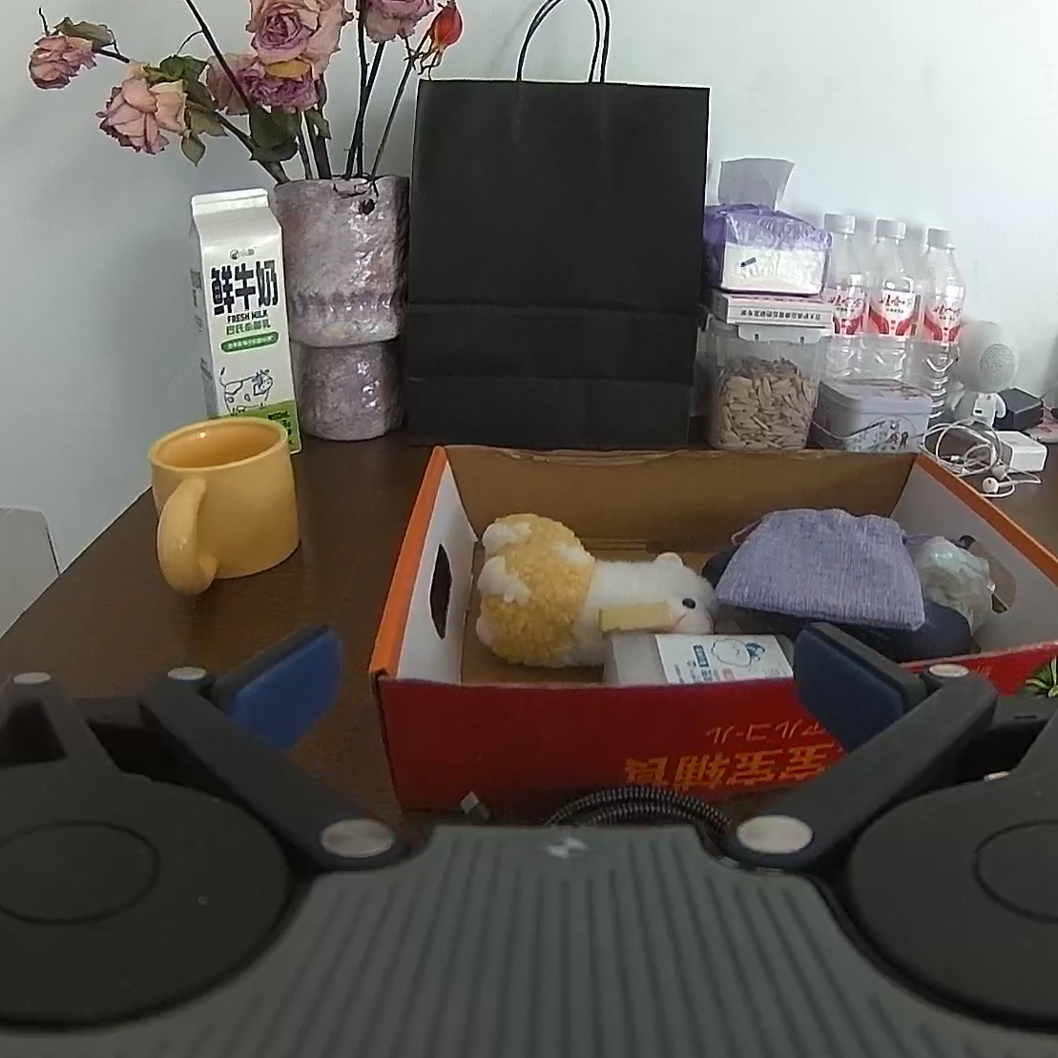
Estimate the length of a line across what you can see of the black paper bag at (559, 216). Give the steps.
Physical span: about 24.8 cm
Edge pixels: (410, 210), (701, 222)
Span in the image = sqrt((701 - 410)^2 + (222 - 210)^2) = 291 px
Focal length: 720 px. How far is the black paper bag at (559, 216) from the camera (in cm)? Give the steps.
Depth = focal length * physical span / span in the image = 720 * 24.8 / 291 = 61.4 cm
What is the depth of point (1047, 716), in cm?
7.8
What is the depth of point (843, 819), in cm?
6.1
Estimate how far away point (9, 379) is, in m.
0.708
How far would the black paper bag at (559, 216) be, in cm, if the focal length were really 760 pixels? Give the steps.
Depth = focal length * physical span / span in the image = 760 * 24.8 / 291 = 64.8 cm
